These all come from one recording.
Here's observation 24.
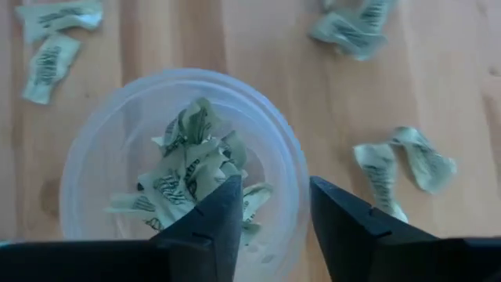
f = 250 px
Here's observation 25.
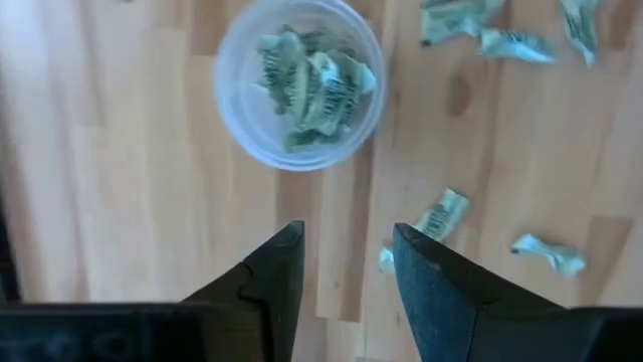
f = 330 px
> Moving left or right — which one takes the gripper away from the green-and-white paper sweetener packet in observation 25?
left
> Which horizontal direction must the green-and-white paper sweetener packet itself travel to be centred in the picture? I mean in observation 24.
right
